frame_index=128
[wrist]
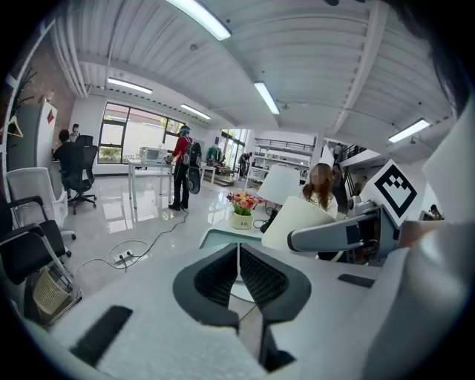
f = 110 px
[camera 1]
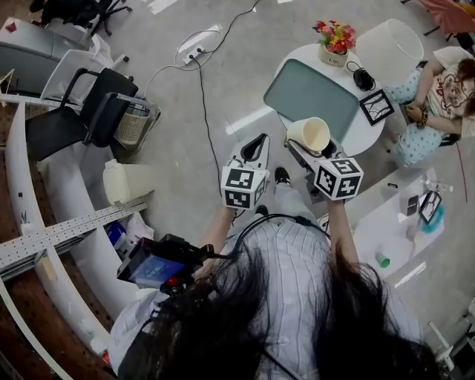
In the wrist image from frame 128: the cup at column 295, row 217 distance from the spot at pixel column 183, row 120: 18.9 feet.
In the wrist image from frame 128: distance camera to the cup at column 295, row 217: 0.4 feet.
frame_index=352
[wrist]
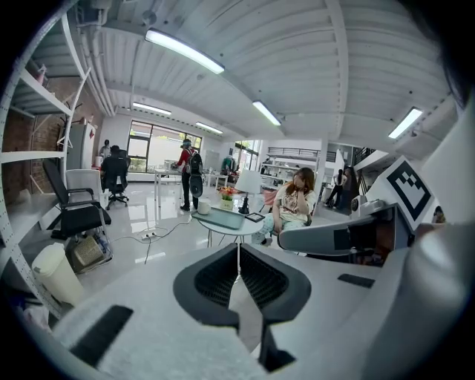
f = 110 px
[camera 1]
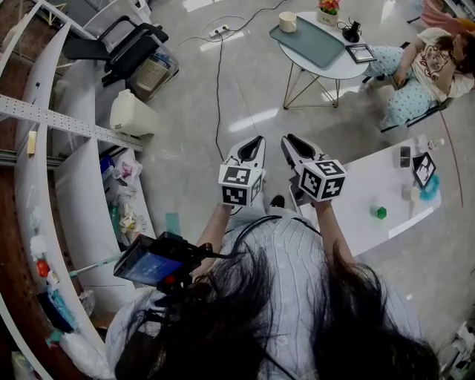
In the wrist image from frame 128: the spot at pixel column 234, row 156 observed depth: 18.4 feet.
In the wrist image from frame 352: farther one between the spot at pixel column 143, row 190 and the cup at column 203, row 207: The spot at pixel column 143, row 190.
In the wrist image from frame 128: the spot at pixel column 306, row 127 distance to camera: 10.6 feet.
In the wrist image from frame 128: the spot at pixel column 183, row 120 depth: 14.1 feet.
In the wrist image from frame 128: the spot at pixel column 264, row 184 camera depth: 1.8 feet.
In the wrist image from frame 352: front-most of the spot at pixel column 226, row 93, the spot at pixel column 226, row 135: The spot at pixel column 226, row 93.
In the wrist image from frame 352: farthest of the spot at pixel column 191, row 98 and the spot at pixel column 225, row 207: The spot at pixel column 191, row 98.
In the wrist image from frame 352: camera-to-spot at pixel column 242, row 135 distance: 16.0 feet.
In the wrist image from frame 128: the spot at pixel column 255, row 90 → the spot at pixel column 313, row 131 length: 7.7 feet.
